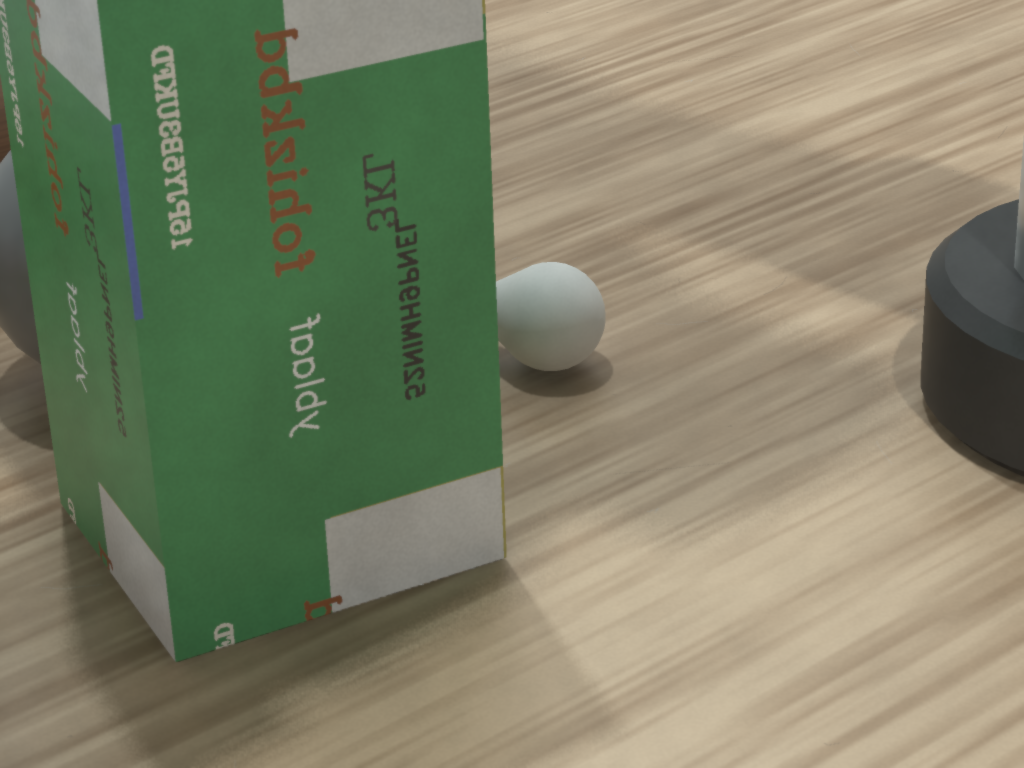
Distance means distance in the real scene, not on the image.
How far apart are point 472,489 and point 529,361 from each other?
82 mm

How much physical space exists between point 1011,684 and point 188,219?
18.2 centimetres

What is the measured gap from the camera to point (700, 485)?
1.797 ft

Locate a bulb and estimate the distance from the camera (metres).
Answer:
[549,315], 0.580 metres

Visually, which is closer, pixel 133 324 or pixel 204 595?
pixel 133 324

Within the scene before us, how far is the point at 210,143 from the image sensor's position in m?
0.448

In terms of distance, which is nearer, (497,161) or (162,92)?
(162,92)

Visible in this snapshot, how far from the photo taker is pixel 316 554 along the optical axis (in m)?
0.499

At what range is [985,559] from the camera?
1.699 ft

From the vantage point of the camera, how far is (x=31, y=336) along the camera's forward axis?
0.568 m

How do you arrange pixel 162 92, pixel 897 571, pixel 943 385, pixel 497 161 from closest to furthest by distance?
pixel 162 92, pixel 897 571, pixel 943 385, pixel 497 161

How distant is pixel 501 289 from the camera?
0.590 metres

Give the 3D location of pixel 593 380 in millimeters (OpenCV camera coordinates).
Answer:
(20, -1, 591)

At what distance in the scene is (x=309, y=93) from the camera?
45.3 cm

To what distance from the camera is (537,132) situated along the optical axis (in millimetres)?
724

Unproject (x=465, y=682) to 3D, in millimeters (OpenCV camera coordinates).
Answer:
(-9, 59, 485)

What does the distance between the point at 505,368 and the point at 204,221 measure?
0.156 metres

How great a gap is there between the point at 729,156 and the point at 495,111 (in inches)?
3.04
